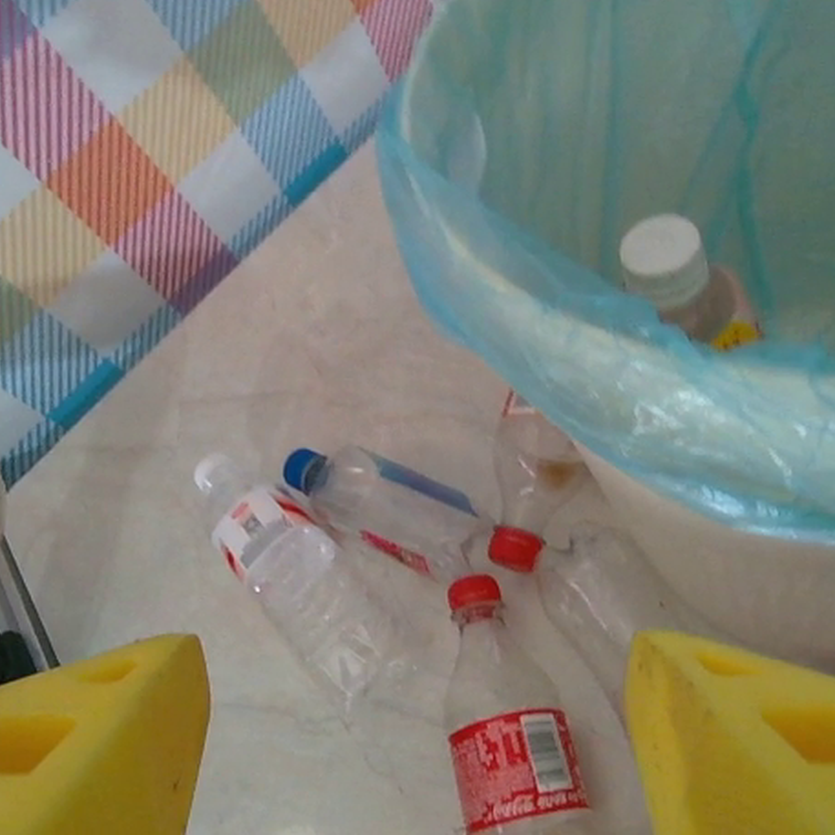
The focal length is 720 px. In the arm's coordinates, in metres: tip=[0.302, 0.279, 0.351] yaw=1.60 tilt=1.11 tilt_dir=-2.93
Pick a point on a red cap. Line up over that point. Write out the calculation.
Red cap: pixel (514, 547)
Where the gripper would land: below the picture
Gap right in the picture ≈ -0.047 m
Gap up in the picture ≈ 0.146 m
Picture right, in the arm's axes = (cos(yaw), sin(yaw)) = (cos(1.60), sin(1.60)) = (-0.029, 1.000)
Picture up, in the arm's axes = (-sin(yaw), cos(yaw)) = (-1.000, -0.029)
Move = gap right · picture right + gap up · picture up = -0.047 · (-0.029, 1.000) + 0.146 · (-1.000, -0.029) = (-0.145, -0.051) m
Target = tip + move = (0.302, 0.279) + (-0.145, -0.051) = (0.157, 0.228) m
Length of the move = √((-0.145)² + (-0.051)²) = 0.154 m
Lined up before moving (within 0.02 m)? 0.154 ≥ 0.02, so no
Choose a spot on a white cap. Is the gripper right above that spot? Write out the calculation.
White cap: pixel (664, 260)
Where the gripper would land: below the picture
Gap right in the picture ≈ 0.057 m
Gap up in the picture ≈ 0.169 m
Picture right, in the arm's axes = (cos(yaw), sin(yaw)) = (cos(1.60), sin(1.60)) = (-0.029, 1.000)
Picture up, in the arm's axes = (-sin(yaw), cos(yaw)) = (-1.000, -0.029)
Move = gap right · picture right + gap up · picture up = 0.057 · (-0.029, 1.000) + 0.169 · (-1.000, -0.029) = (-0.171, 0.052) m
Target = tip + move = (0.302, 0.279) + (-0.171, 0.052) = (0.131, 0.331) m
Length of the move = √((-0.171)² + 0.052²) = 0.179 m
Lined up (within 0.02 m)? 0.179 ≥ 0.02, so no
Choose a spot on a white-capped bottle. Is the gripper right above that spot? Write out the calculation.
White-capped bottle: pixel (697, 296)
Where the gripper would land: below the picture
Gap right in the picture ≈ 0.066 m
Gap up in the picture ≈ 0.163 m
Picture right, in the arm's axes = (cos(yaw), sin(yaw)) = (cos(1.60), sin(1.60)) = (-0.029, 1.000)
Picture up, in the arm's axes = (-sin(yaw), cos(yaw)) = (-1.000, -0.029)
Move = gap right · picture right + gap up · picture up = 0.066 · (-0.029, 1.000) + 0.163 · (-1.000, -0.029) = (-0.165, 0.061) m
Target = tip + move = (0.302, 0.279) + (-0.165, 0.061) = (0.137, 0.340) m
Length of the move = √((-0.165)² + 0.061²) = 0.176 m
Lined up (within 0.02 m)? 0.176 ≥ 0.02, so no
